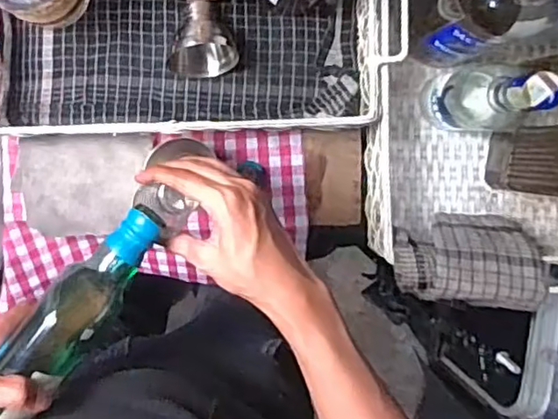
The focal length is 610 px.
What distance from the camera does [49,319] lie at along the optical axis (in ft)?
1.450

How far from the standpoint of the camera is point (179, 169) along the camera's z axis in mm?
483

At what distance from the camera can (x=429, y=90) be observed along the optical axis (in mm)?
692

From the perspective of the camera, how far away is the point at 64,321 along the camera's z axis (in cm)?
46.8

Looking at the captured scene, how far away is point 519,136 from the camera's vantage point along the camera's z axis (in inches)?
26.43

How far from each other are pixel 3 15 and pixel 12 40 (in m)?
0.030

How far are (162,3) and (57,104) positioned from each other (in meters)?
0.166

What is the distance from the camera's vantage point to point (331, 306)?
1.615ft

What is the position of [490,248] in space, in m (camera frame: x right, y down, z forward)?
(0.193, 0.032, 0.645)

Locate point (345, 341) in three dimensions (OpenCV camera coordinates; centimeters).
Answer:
(4.4, 9.5, 48.8)

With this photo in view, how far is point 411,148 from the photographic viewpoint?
27.81 inches

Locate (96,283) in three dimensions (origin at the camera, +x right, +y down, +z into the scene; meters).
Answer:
(-0.148, 0.058, 0.475)

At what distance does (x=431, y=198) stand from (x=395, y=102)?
11.2 centimetres

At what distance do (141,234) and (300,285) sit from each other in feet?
0.421

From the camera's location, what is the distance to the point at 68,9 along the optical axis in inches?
22.70

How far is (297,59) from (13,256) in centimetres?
40.4

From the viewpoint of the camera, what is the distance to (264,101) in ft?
2.212
